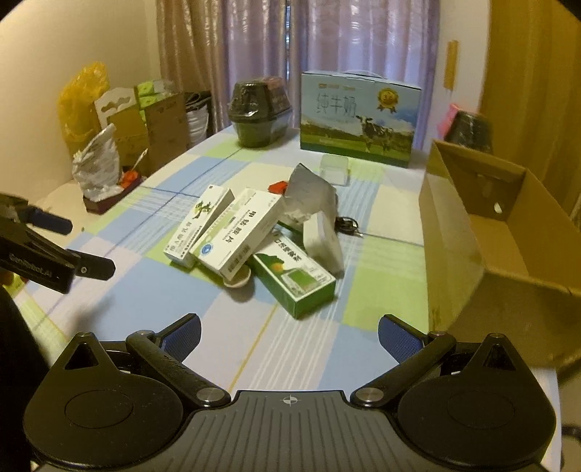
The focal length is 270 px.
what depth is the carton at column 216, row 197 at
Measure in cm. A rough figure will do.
approximately 37 cm

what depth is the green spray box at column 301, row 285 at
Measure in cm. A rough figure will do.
approximately 29 cm

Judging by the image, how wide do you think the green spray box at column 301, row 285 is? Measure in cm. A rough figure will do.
approximately 6 cm

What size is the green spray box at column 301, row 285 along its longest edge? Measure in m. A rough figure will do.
approximately 0.10 m

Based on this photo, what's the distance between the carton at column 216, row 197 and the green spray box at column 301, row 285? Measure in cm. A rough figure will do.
approximately 18 cm

